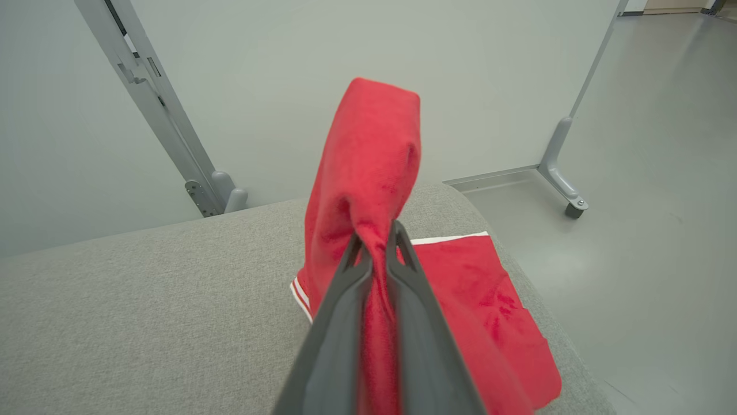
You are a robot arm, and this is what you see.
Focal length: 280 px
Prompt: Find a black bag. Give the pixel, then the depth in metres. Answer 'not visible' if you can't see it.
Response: not visible

Prompt: How far away does the spot at pixel column 289, row 246 sit from the point where this was shot?
Response: From where the picture was taken, the spot at pixel column 289, row 246 is about 0.346 meters away.

